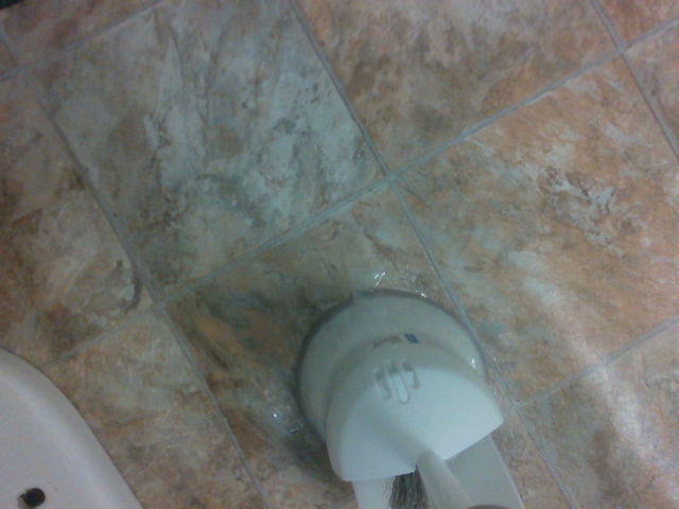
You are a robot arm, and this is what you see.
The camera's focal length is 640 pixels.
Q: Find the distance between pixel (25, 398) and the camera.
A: 18.0 inches.
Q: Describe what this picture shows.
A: A white toilet brush in its holder stands on a mottled brown and grey tiled floor, with part of a curved white object at the edge of the view.
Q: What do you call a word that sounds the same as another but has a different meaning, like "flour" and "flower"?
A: A homophone
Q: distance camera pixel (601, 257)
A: 18.6 inches.
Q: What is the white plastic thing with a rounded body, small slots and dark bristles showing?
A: It is a toilet brush in its holder.
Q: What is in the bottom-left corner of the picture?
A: It is part of a smooth white object with a curved edge and a small dark hole.
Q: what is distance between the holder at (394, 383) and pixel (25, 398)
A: 11.2 inches.
